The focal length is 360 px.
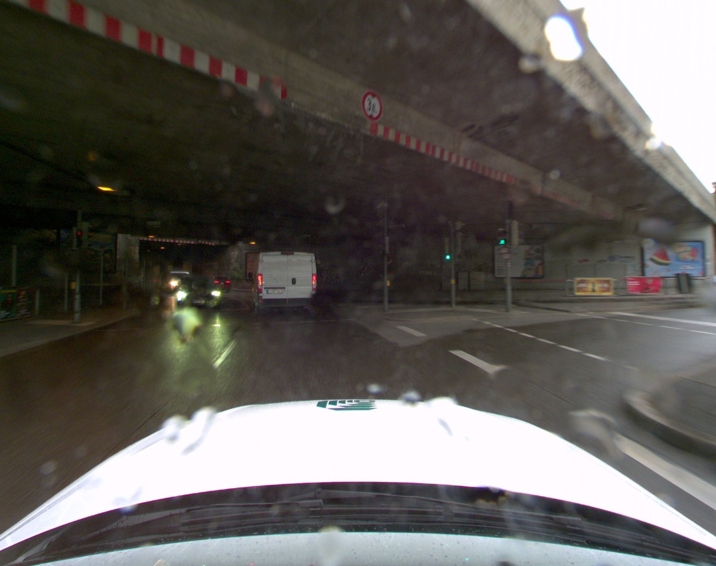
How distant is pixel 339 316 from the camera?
39.0ft

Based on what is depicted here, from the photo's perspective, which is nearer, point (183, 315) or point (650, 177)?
point (183, 315)

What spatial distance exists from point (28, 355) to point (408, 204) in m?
12.8

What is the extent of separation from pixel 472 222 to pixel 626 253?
51.4 feet

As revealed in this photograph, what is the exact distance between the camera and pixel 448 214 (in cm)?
1758

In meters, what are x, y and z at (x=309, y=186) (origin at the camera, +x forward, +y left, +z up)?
(11.87, 1.68, 3.22)

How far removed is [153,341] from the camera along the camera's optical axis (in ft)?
25.7

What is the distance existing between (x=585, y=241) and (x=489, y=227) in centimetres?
1111

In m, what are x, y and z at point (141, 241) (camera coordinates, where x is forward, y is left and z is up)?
(33.05, 20.73, 3.90)

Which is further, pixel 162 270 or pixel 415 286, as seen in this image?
pixel 162 270

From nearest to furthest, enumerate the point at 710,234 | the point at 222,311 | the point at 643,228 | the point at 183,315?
the point at 183,315 < the point at 222,311 < the point at 643,228 < the point at 710,234

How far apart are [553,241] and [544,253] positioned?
1159 millimetres

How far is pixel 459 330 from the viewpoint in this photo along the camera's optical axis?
8.58 m

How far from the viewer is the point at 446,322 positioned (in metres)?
10.0

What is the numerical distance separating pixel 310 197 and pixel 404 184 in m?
3.92

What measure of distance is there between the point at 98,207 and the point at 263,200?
8.76 meters

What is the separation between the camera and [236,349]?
6.86m

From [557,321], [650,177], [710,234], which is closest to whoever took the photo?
[557,321]

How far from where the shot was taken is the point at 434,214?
1774cm

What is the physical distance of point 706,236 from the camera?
27.0 meters

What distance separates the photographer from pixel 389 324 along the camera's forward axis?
995 centimetres

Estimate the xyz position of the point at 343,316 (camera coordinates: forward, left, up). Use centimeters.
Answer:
(1187, 50, -107)

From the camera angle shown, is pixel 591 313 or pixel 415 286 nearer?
pixel 591 313
